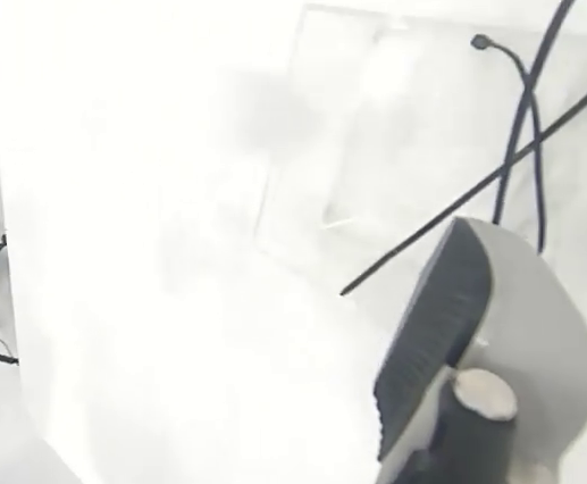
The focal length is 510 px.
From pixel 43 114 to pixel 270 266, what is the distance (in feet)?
0.88

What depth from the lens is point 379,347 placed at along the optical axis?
0.739ft

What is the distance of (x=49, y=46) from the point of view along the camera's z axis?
1.196 ft

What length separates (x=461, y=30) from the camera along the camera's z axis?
185mm

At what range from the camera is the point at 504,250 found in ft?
0.32

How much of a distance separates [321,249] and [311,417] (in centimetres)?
8.3

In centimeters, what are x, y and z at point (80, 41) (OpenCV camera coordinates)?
(-15.6, -14.7, 33.5)

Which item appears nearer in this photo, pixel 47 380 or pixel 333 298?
pixel 333 298

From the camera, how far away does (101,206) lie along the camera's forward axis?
0.35m

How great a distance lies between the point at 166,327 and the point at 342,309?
0.446ft

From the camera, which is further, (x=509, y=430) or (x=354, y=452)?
(x=354, y=452)

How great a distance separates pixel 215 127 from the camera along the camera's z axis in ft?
0.86

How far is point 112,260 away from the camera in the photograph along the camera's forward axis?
0.35 m

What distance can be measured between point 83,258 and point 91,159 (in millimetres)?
82

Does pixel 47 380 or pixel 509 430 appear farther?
pixel 47 380

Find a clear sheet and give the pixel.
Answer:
(363, 111)

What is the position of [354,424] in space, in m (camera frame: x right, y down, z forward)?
(0.023, 0.080, 0.240)

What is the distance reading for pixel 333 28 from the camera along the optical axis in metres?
0.21
